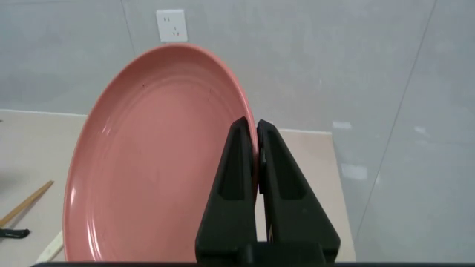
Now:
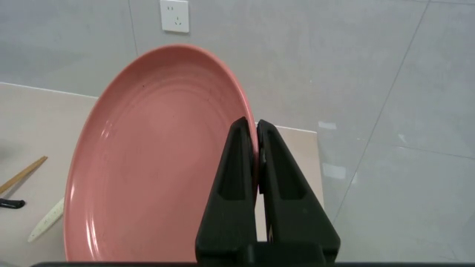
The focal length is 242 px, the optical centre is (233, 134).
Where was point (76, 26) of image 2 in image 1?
[76, 47]
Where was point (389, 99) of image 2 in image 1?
[407, 89]
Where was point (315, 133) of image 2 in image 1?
[330, 134]
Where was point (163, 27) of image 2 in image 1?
[161, 39]
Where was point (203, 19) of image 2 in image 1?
[201, 26]
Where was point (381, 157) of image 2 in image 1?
[404, 153]
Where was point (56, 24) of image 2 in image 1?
[57, 47]
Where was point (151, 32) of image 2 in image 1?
[149, 45]
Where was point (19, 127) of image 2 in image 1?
[27, 153]
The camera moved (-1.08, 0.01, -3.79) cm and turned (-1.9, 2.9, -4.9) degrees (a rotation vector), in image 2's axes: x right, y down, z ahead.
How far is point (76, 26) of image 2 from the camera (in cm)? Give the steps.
Match in image 1: (76, 47)
Lens distortion: small
Corrected for the turn = (76, 47) rotated by (1.9, -2.9, 4.9) degrees = (65, 20)
Parallax in x = 65 - 76 = -11 px
Pixels from centre = 65 - 233 = -168 px
Depth = (focal length * move right - pixels from centre * move ahead) / parallax = (242 * (-1.08) - (-168) * (-3.79)) / (-11) = (-261.36 - 636.72) / (-11) = -898.08 / (-11) = 81.6 cm
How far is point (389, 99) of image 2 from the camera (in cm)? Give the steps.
Match in image 1: (407, 89)
Lens distortion: small
Corrected for the turn = (407, 89) rotated by (1.9, -2.9, 4.9) degrees = (393, 96)
Parallax in x = 393 - 389 = 4 px, too small to triangulate
Depth by eye: about 67.0 cm
